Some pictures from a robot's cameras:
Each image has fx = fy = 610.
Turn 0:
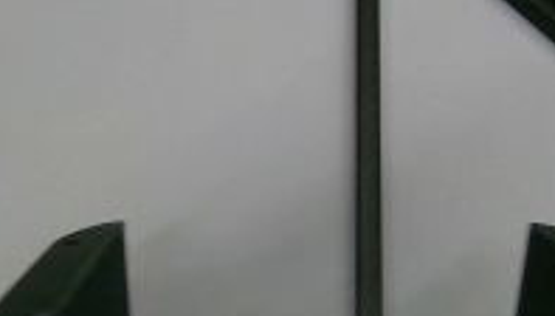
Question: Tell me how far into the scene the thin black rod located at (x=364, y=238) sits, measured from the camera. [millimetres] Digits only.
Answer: 127

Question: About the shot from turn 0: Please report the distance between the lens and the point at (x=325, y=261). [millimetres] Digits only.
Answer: 125

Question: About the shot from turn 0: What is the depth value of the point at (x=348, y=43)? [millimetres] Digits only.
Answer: 153

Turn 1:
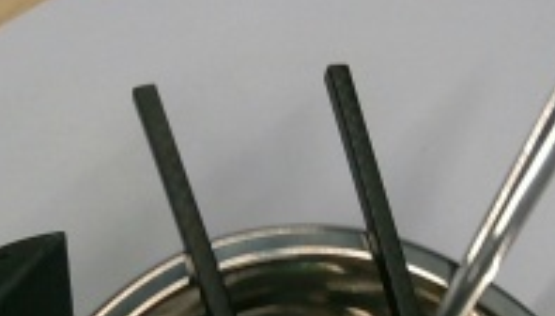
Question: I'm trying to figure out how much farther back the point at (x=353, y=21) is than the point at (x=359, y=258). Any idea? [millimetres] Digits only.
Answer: 116

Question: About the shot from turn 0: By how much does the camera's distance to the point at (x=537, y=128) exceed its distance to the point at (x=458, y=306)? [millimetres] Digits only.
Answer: 20

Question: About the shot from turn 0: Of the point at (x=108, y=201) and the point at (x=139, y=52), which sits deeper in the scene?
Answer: point at (x=139, y=52)

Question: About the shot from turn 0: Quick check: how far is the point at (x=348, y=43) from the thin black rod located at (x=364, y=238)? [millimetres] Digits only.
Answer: 52

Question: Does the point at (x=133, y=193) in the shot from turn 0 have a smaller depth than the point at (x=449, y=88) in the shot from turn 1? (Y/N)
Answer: Y.

